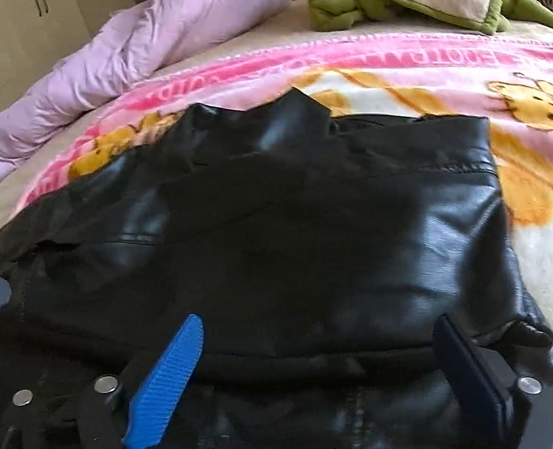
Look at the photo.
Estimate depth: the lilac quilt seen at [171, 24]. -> Around 70.9 cm.
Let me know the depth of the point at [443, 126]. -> Around 21.4 cm.
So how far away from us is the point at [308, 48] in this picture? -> Around 54.5 cm.
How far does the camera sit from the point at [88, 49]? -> Around 70.8 cm.
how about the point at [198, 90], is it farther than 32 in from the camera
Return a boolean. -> False
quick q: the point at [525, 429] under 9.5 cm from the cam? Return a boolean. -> True
